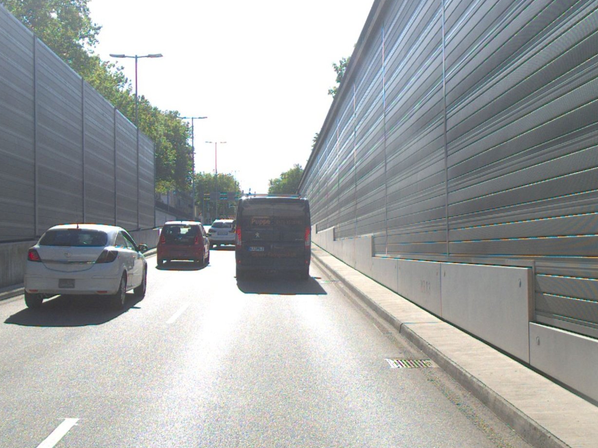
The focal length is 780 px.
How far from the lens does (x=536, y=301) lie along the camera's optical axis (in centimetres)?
780

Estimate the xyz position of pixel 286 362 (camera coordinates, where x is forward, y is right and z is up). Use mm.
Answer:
(8741, -134, -1475)

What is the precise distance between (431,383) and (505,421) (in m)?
1.53

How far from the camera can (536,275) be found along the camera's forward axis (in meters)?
7.82

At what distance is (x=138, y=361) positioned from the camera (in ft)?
28.3

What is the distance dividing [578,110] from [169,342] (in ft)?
19.0

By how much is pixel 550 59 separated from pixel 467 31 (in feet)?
10.3

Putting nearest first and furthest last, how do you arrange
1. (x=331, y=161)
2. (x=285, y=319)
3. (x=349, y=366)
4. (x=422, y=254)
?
1. (x=349, y=366)
2. (x=285, y=319)
3. (x=422, y=254)
4. (x=331, y=161)

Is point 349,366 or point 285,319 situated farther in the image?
point 285,319

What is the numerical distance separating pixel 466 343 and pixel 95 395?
446cm

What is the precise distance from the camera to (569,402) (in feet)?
20.4

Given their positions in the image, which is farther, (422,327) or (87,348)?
(422,327)

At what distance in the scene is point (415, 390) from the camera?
7.37 m

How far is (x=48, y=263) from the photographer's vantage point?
12763 mm

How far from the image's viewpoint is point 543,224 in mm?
7550

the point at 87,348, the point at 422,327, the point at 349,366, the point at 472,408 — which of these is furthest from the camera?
the point at 422,327

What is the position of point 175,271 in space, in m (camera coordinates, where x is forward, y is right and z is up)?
(23.17, -3.67, -1.35)

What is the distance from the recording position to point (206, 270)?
2451cm

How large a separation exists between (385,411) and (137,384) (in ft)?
7.96

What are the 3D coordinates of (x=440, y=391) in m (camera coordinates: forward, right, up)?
(7.35, 1.32, -1.49)

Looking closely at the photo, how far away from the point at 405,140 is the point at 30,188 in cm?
917

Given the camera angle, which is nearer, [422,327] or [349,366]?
[349,366]

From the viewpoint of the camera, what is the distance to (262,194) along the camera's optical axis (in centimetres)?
2162
